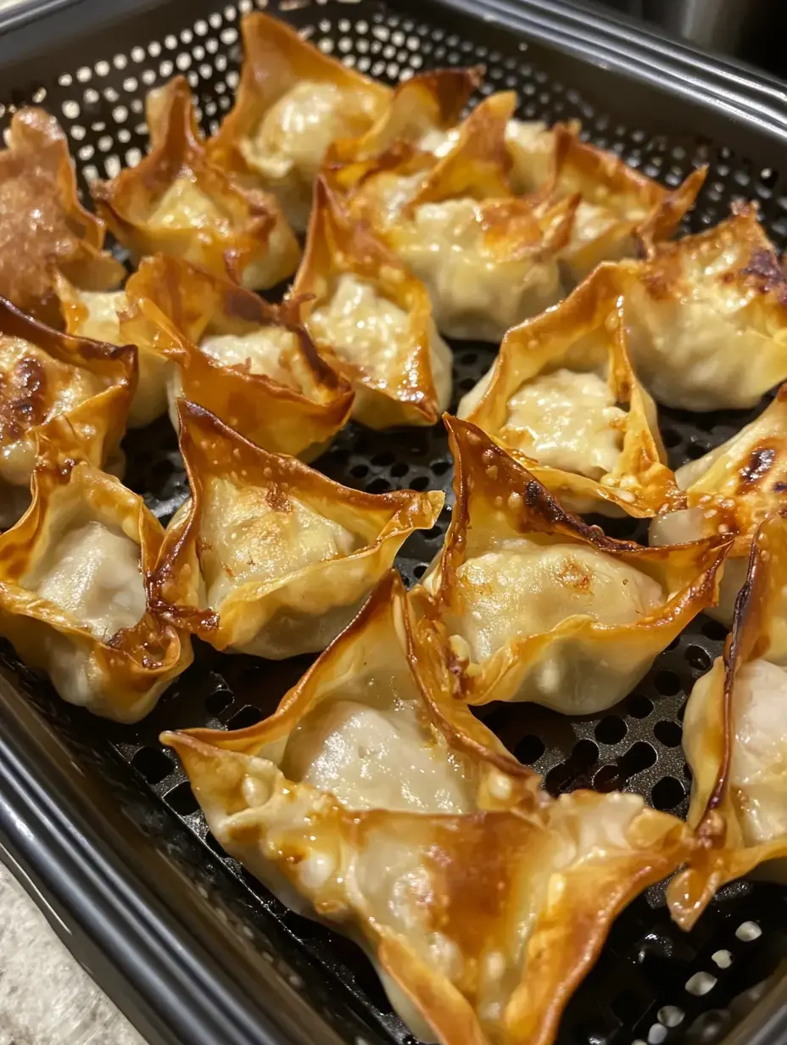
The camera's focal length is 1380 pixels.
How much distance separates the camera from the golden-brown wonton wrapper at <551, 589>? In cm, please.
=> The depth is 23.8 centimetres.
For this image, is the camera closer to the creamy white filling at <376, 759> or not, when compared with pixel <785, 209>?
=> Yep
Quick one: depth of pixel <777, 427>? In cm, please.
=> About 25.6 centimetres from the camera.
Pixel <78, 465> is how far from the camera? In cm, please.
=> Pixel <78, 465> sits about 24.8 centimetres away.
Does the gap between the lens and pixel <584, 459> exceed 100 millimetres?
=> Yep
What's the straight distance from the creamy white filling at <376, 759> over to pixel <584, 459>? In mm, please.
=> It comes to 75 millimetres.
